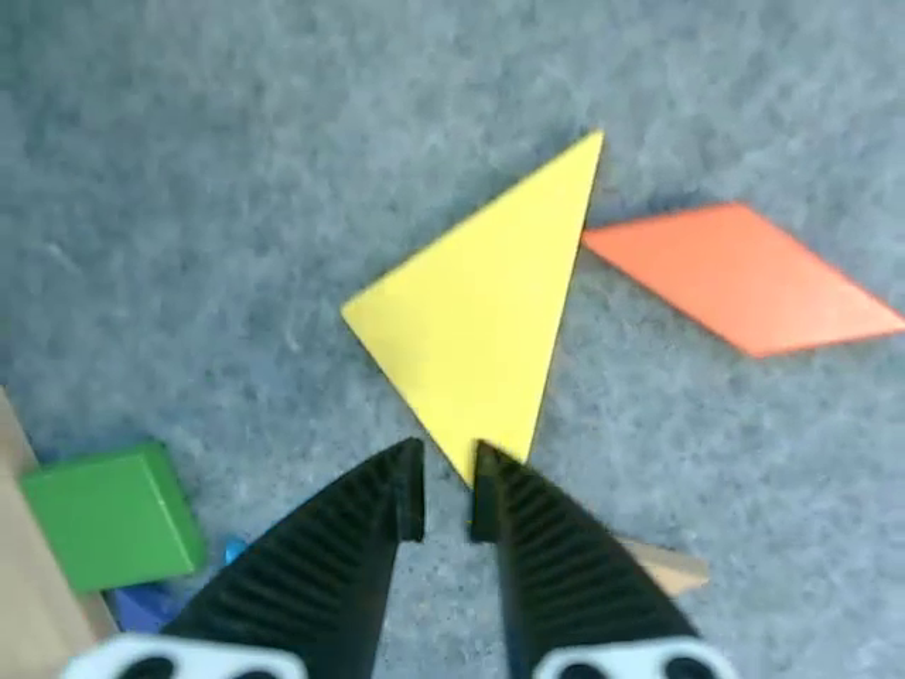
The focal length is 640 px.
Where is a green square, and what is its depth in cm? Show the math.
Position in the image: (111, 512)
Edge pixels: (46, 536), (185, 504)
Apparent span = √((185 - 46)² + (536 - 504)²) = 143 px
True span ≈ 3.7 cm
Distance from the camera = focal length × true span / apparent span = 640 × 3.7 / 143 = 16.6 cm
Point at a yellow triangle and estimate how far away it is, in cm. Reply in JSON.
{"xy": [460, 324], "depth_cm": 14.6}
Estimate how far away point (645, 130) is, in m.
0.139
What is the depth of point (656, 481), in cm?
16.2
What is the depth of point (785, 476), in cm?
16.0
